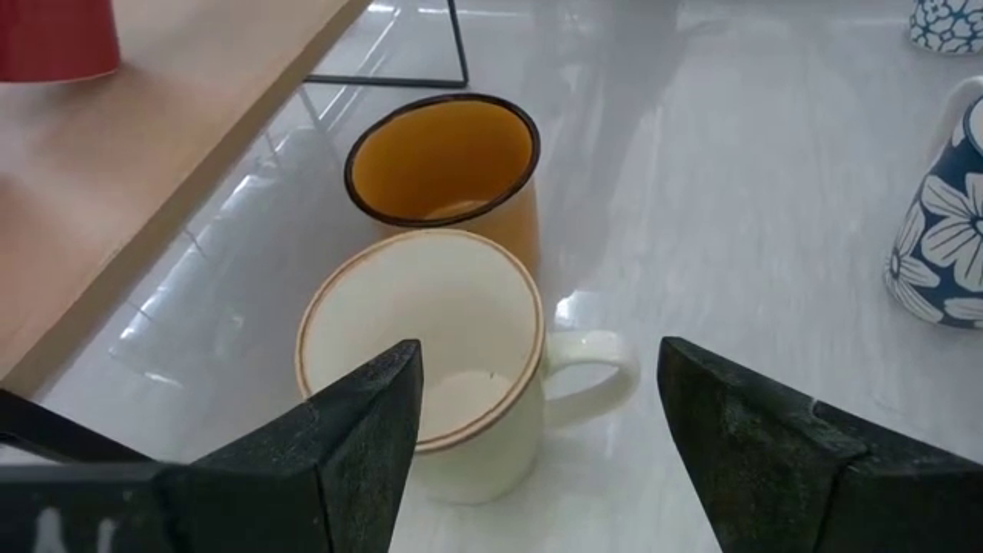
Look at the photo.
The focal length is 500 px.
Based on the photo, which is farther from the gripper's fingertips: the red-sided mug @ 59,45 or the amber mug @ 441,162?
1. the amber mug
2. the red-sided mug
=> 2
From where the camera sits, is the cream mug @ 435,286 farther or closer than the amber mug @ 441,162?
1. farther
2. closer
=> 2
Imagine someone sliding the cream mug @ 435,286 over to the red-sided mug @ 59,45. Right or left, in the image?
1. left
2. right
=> 1
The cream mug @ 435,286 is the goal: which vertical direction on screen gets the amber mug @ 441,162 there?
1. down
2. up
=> 1
